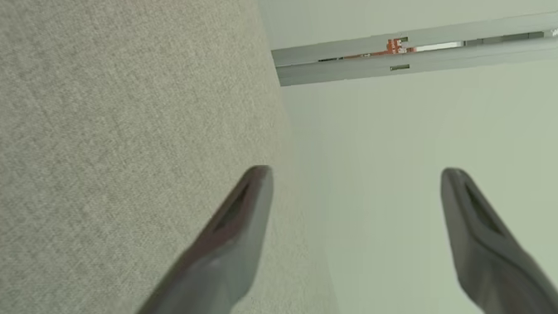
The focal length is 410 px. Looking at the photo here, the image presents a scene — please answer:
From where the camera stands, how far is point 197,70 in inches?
10.51

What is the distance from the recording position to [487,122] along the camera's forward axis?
722mm

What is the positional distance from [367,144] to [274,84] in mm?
453

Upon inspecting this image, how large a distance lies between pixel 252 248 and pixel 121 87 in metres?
0.146

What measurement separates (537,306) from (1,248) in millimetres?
164

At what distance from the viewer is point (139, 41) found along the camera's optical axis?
0.219m

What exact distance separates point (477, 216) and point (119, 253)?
164 mm

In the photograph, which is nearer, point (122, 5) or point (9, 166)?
point (9, 166)

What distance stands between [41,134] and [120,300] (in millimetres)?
81

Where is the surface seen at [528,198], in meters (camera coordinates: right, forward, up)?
(0.531, 0.788, -0.089)

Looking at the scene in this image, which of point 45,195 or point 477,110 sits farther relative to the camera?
point 477,110

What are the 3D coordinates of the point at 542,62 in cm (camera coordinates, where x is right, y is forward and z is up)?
(45.6, 63.7, 16.6)

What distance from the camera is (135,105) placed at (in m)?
0.212

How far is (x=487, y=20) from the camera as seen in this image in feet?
2.056

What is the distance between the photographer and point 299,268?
418 mm

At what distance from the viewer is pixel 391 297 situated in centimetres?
106.1

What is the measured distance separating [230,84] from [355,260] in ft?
2.653

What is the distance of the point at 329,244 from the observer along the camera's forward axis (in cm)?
100.2

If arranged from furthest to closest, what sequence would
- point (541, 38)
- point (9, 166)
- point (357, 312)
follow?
point (357, 312) → point (541, 38) → point (9, 166)

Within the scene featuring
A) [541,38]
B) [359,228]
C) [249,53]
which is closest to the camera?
[249,53]

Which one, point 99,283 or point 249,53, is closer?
point 99,283

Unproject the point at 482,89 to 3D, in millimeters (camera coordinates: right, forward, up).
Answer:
(371, 691, 125)

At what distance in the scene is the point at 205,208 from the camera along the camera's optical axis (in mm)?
260
